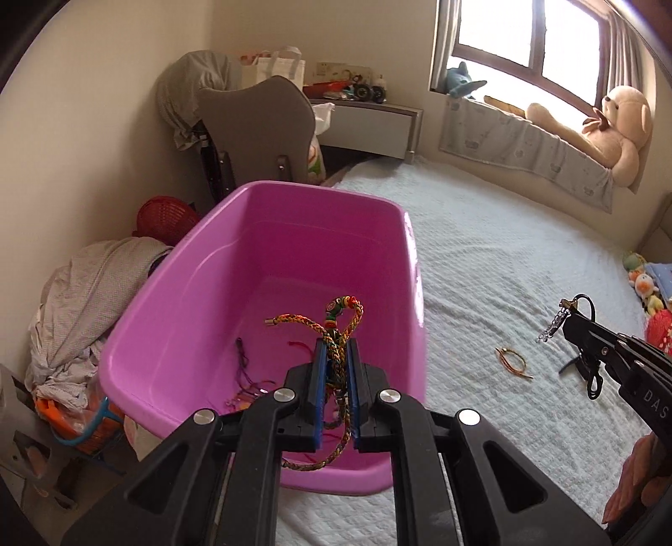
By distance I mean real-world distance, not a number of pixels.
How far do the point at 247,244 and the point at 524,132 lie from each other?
139.9cm

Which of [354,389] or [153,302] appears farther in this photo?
[153,302]

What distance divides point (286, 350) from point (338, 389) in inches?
10.97

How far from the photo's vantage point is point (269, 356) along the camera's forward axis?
14.30 inches

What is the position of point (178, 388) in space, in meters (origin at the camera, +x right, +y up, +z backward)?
(-0.182, -0.124, -0.237)

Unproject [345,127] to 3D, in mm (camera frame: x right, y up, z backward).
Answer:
(38, 609, -891)

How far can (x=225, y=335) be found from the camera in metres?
0.35

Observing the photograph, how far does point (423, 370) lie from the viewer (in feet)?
0.57

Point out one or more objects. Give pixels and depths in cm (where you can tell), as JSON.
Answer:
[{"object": "multicoloured braided bracelet", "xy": [340, 328]}, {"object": "grey chair", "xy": [261, 126], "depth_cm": 67.6}, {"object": "red basket", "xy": [166, 219], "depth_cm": 80.3}, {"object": "silver chain clasp", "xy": [553, 327]}, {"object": "pink plastic bin", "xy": [202, 294], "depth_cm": 28.8}]

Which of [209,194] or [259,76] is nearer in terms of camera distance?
[259,76]

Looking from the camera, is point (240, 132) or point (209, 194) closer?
point (240, 132)

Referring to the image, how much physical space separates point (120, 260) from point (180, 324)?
638mm

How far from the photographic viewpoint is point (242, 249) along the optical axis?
0.38 meters

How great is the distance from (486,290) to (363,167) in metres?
0.69

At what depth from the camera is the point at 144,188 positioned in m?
0.85

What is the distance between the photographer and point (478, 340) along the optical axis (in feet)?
1.34

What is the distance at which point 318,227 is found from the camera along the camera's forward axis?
402 millimetres

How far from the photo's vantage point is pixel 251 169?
0.83m
